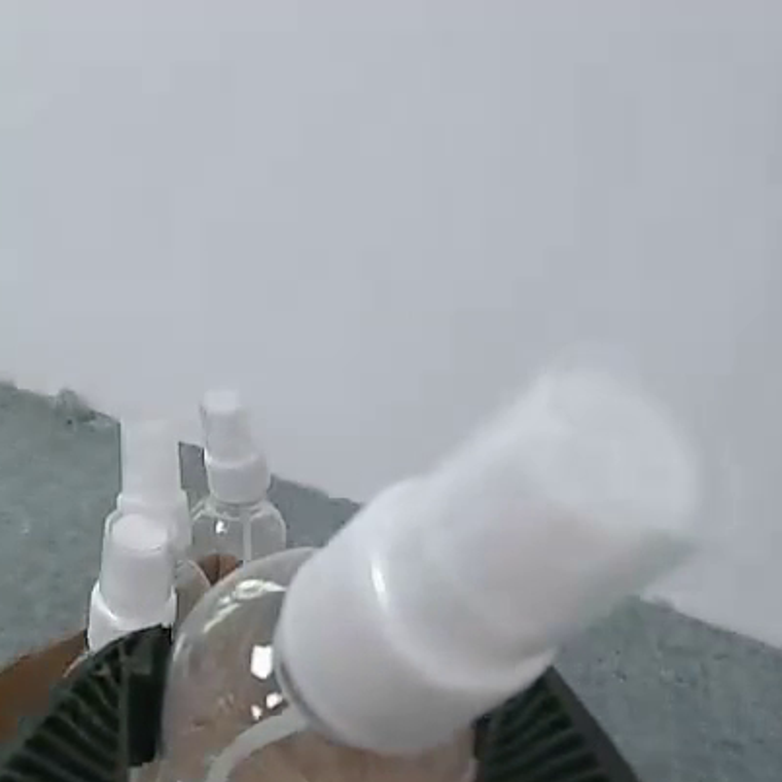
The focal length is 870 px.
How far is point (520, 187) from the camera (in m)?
0.446
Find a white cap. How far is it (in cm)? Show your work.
Pixel: (236, 465)
Edge pixels: (204, 450), (253, 443)
Size in pixels = sqrt((253 - 204)**2 + (450 - 443)**2) = 49 px
Actual size ~ 1.8 cm
Depth = focal length * actual size / size in pixels = 870 * 1.8 / 49 = 32.0 cm
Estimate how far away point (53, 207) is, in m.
0.573
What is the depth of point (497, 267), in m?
0.464
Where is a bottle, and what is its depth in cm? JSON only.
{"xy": [240, 526], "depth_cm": 33.2}
